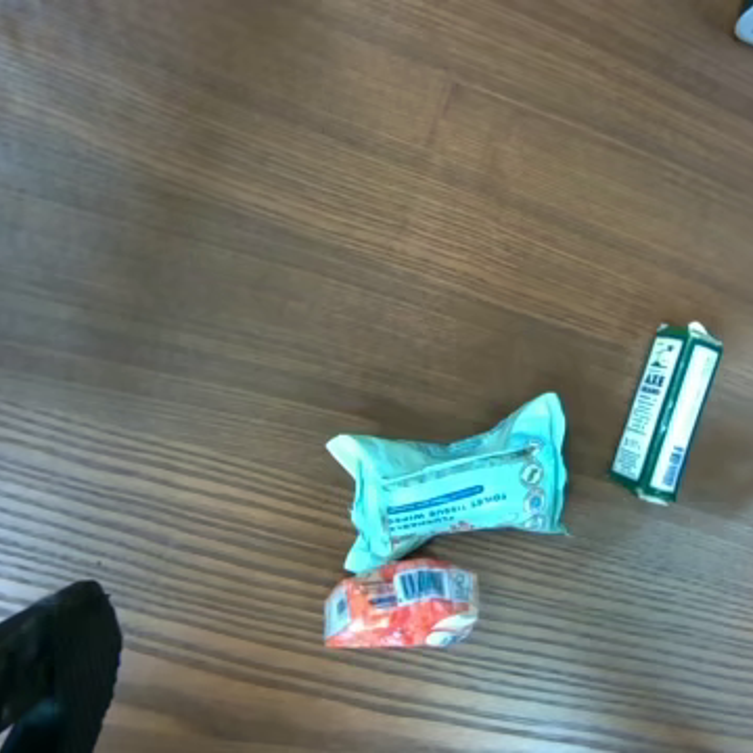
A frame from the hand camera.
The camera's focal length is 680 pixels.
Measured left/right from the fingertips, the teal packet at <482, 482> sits 1 cm to the right.
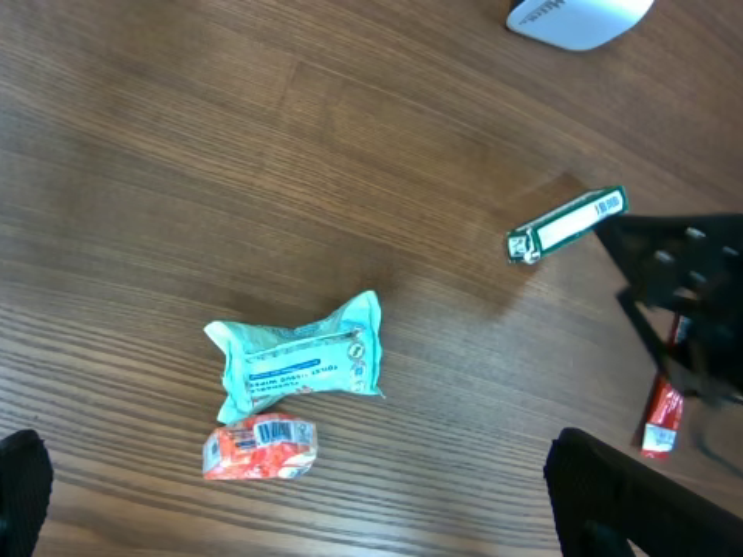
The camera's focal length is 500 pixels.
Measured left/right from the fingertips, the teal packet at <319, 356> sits 1 cm to the right.
